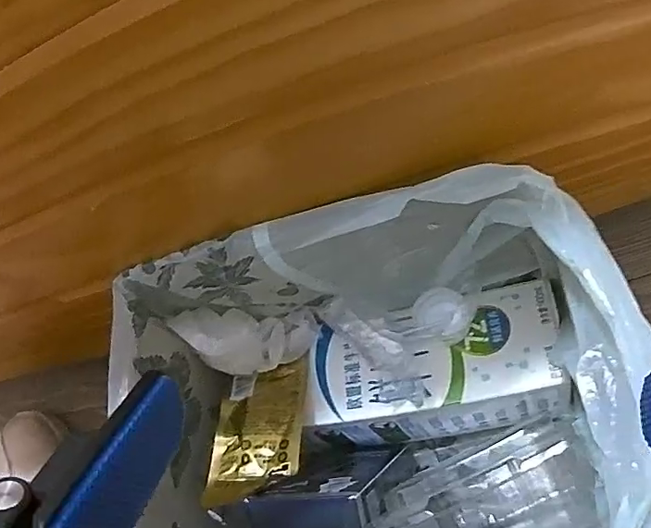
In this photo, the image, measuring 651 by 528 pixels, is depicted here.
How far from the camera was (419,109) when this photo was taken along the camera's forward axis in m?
0.228

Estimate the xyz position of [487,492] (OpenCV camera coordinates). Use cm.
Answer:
(7.5, 11.3, 25.4)

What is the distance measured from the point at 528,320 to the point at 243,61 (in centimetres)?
22.5

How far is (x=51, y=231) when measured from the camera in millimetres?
272

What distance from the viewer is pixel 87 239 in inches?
11.23

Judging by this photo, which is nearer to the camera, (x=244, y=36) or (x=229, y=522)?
(x=244, y=36)

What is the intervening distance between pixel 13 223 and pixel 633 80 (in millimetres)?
310

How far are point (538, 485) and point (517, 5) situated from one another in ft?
0.698

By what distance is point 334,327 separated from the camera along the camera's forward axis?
36.0 centimetres

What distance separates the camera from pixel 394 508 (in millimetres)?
266

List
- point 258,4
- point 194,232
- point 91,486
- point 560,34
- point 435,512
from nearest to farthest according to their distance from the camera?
point 91,486
point 258,4
point 560,34
point 435,512
point 194,232

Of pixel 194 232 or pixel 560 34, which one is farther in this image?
pixel 194 232

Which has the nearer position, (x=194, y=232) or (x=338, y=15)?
(x=338, y=15)

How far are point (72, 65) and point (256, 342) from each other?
0.672 ft

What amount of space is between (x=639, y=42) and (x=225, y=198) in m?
0.201

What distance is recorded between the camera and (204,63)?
0.189 m

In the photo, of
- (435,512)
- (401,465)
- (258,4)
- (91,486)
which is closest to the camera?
(91,486)

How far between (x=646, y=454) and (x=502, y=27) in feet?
0.544

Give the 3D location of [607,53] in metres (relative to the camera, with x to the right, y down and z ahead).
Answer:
(0.117, -0.088, 0.206)

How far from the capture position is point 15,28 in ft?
0.517

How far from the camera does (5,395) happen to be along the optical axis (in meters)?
0.583

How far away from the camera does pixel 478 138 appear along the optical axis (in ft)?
0.828

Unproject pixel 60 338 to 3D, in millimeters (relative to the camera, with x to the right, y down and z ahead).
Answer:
(-209, 62, 412)
